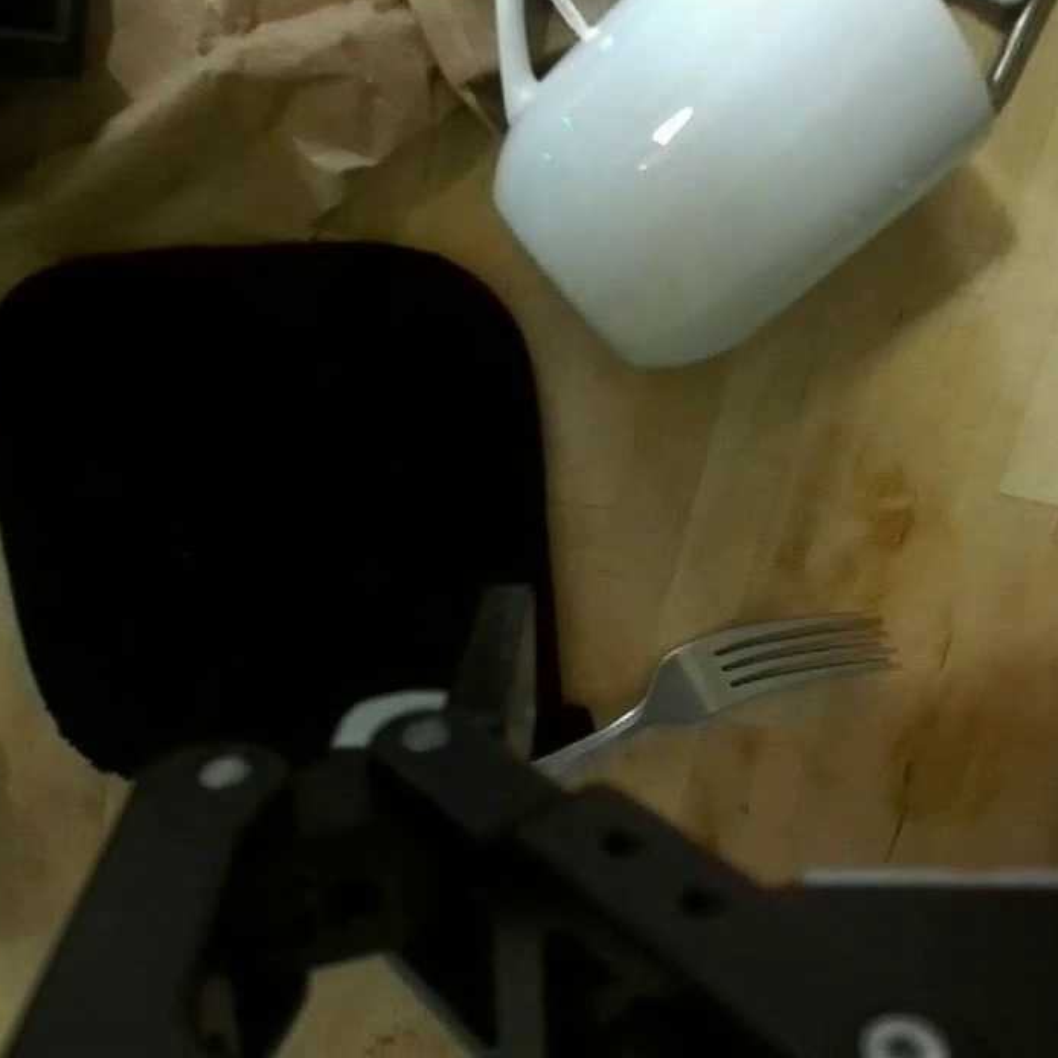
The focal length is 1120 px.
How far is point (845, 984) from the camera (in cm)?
7.3
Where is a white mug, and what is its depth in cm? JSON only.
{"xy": [769, 99], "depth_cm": 23.0}
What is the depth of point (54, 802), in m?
0.364
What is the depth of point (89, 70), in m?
0.291
